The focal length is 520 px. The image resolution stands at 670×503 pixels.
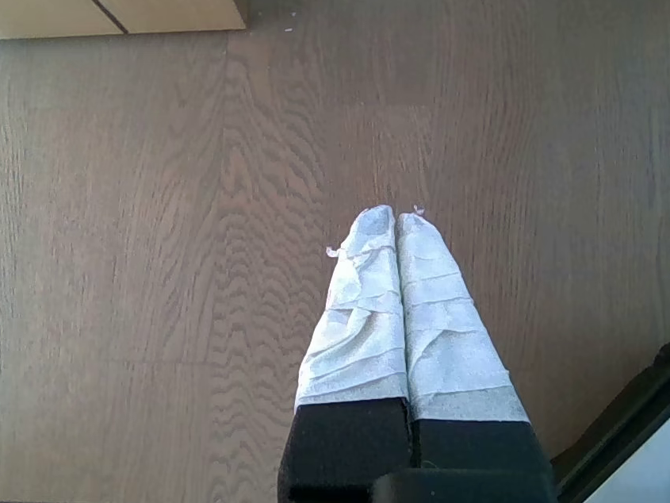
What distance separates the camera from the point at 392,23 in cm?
68.8

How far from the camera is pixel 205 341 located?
2.150 ft

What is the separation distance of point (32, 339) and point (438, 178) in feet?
1.872

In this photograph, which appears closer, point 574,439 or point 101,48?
point 574,439

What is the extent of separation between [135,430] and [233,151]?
1.238 ft

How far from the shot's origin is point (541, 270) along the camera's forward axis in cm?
64.3

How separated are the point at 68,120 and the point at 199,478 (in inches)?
19.73

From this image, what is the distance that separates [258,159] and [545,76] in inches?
15.50

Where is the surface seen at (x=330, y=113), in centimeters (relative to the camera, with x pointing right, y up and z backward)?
(-0.6, 18.2, -68.0)

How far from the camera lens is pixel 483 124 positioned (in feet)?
2.186

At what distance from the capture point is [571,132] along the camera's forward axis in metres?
0.658

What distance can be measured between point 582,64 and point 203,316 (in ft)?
1.944

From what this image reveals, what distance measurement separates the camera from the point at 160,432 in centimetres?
64.5

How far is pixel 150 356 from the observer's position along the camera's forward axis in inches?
25.89

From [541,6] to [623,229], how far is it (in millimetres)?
314

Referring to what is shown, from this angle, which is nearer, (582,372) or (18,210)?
(582,372)

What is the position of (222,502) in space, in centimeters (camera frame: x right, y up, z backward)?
(-13.8, -30.9, -63.1)

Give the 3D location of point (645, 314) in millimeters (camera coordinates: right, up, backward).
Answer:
(386, -78, -629)

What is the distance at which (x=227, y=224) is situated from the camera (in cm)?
67.1

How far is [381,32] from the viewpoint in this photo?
0.687 metres
